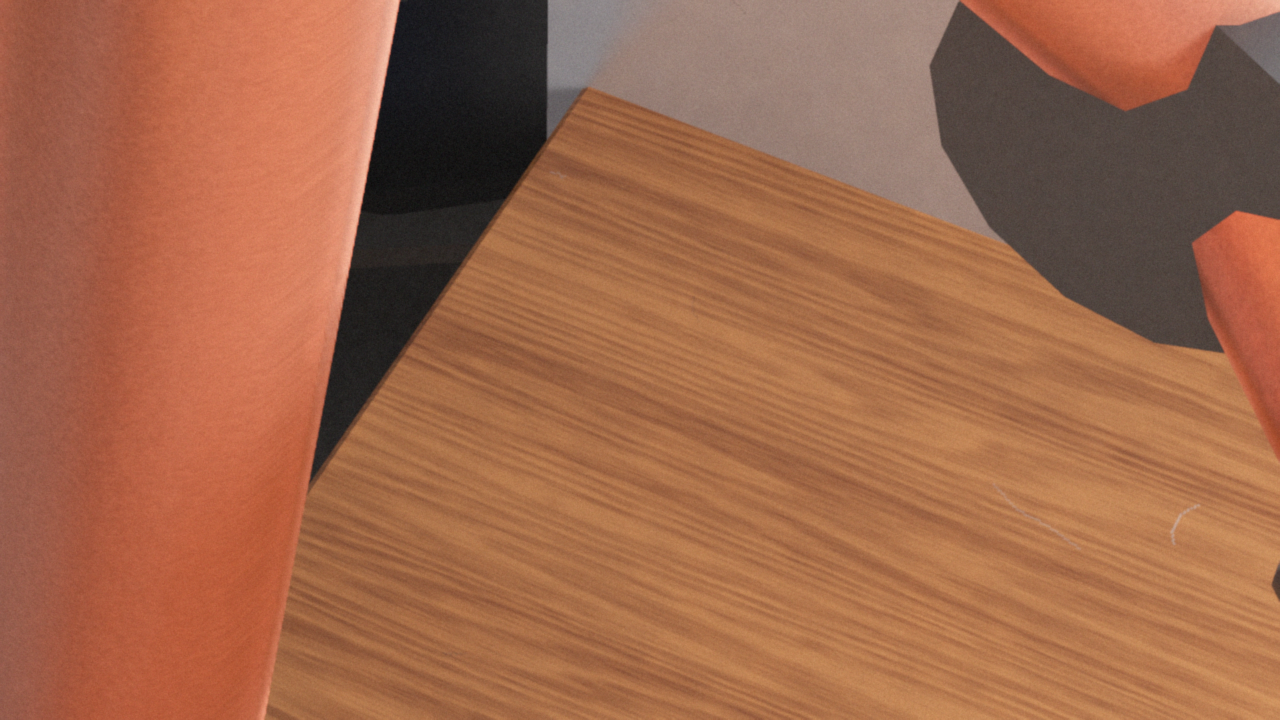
Input: I'm trying to tell which is farther from the camera, the spot at (350, 278) or the spot at (219, 465).
Output: The spot at (350, 278).
Input: how far the spot at (293, 37) from the spot at (1170, 68)
Output: 11.8 cm.
Input: Is it the spot at (1170, 68) or the spot at (738, 598) that's farther from the camera?
Output: The spot at (738, 598).
Input: What is the Euclidean distance between the spot at (219, 465) and the spot at (350, 278)?
Output: 155.0 cm.
Input: What's the spatial distance between the spot at (87, 143) and the spot at (240, 353)?
Output: 4.8 cm.
Input: Tell me the distance from the viewpoint to the spot at (240, 353).
Output: 49.2 cm.
Input: From the camera, how far is the spot at (293, 37)?
Output: 43.6 cm.
